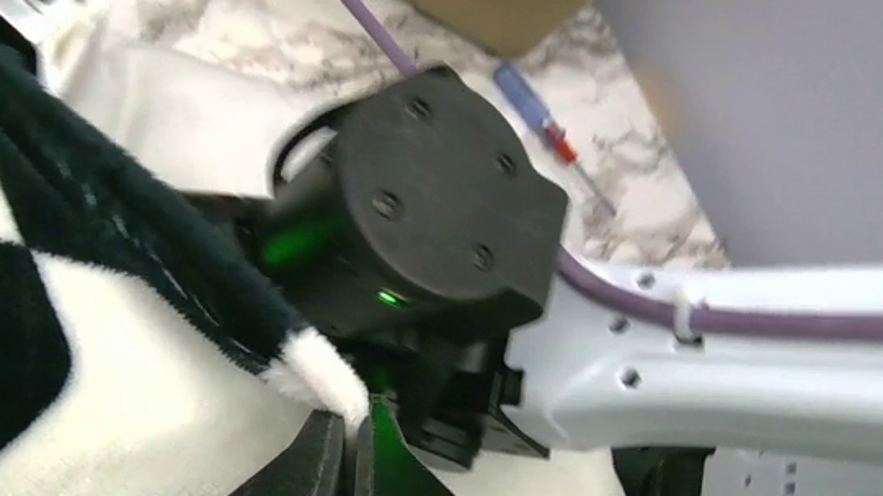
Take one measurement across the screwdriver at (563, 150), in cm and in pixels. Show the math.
True size ~ 16.8 cm
Edge pixels: (498, 67), (614, 214)
Apparent size = sqrt((614 - 498)**2 + (214 - 67)**2) = 187 px
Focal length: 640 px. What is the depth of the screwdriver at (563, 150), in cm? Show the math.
Depth = focal length * true size / apparent size = 640 * 16.8 / 187 = 57.5 cm
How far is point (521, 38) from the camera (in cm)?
52.9
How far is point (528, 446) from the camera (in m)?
0.240
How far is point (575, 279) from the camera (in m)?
0.213
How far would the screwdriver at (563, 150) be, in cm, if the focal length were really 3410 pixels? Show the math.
Depth = focal length * true size / apparent size = 3410 * 16.8 / 187 = 306.4 cm
